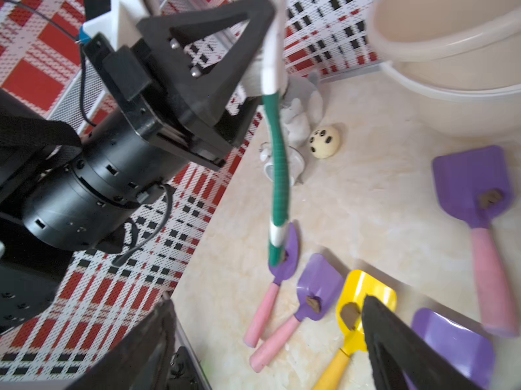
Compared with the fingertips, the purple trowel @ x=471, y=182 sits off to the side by 0.26 m to the right.
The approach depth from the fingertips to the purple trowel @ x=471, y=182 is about 0.20 m.
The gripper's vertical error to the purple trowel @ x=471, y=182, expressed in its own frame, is 0.03 m down.
